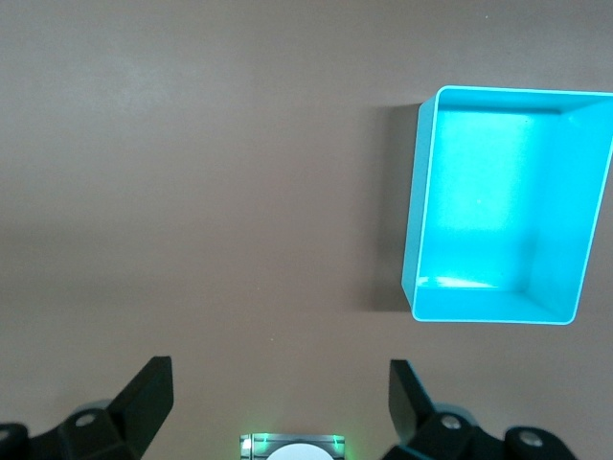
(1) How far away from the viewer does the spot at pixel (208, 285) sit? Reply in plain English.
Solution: Along the camera's viewing axis, the spot at pixel (208, 285) is 24.8 inches out.
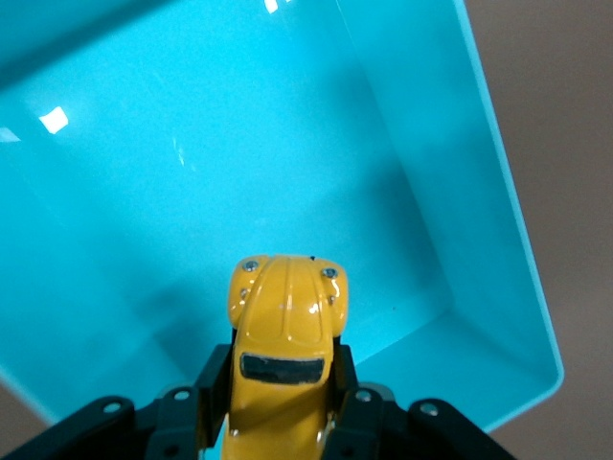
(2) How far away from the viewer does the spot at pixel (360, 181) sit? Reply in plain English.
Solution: Along the camera's viewing axis, the spot at pixel (360, 181) is 11.0 inches out.
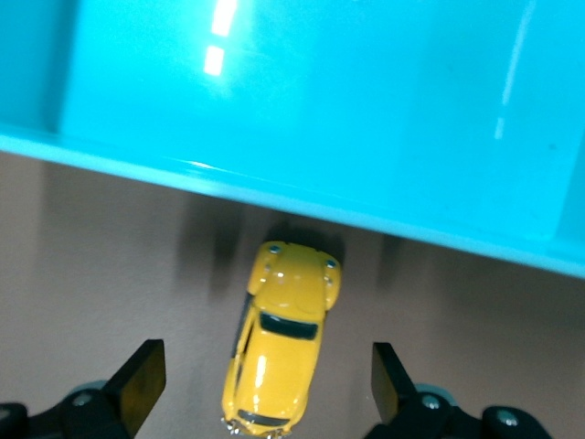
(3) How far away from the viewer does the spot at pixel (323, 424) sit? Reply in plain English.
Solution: Along the camera's viewing axis, the spot at pixel (323, 424) is 8.5 inches out.
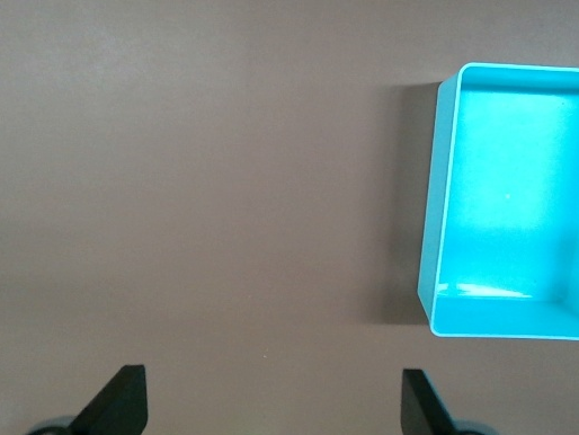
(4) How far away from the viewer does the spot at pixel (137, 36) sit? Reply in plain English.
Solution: Along the camera's viewing axis, the spot at pixel (137, 36) is 22.1 inches out.
